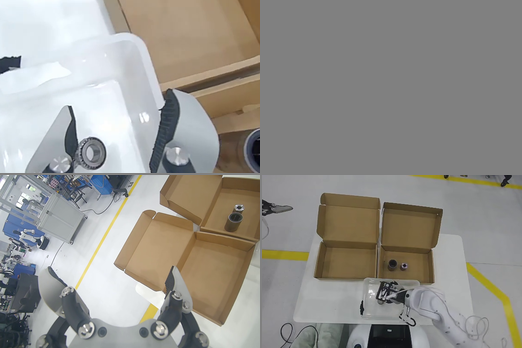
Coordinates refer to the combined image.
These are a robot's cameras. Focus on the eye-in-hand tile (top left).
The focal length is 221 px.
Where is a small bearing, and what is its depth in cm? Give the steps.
Location: (92, 152)
Endpoints: (88, 169), (95, 138)
Size in pixels = √((95 - 88)² + (169 - 138)²) = 32 px
Actual size ≈ 3.7 cm
Distance = focal length × actual size / size in pixels = 221 × 3.7 / 32 = 25.6 cm
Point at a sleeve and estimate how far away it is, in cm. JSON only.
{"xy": [250, 155], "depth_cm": 21.5}
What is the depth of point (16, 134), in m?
0.277
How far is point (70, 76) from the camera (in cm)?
25.7
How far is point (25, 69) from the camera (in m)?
0.207
